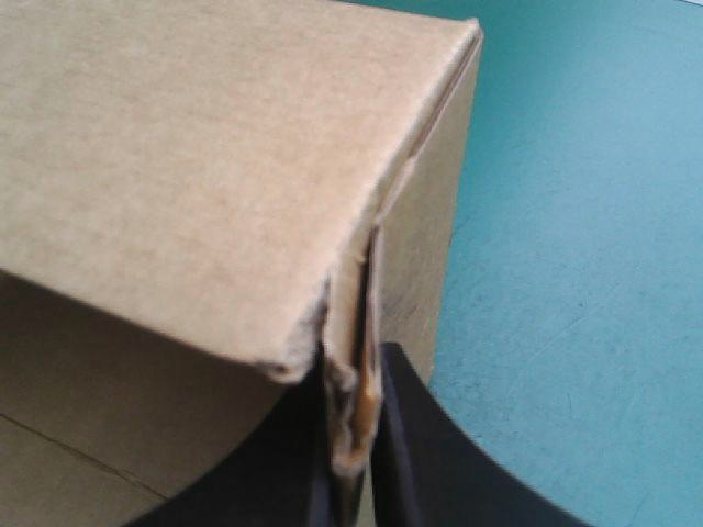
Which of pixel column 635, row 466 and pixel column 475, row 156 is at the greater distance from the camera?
pixel column 475, row 156
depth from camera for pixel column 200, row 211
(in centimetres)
~9.6 centimetres
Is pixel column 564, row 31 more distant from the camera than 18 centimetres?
yes
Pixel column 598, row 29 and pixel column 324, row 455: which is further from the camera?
pixel column 598, row 29
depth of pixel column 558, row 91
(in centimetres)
~39.5 centimetres
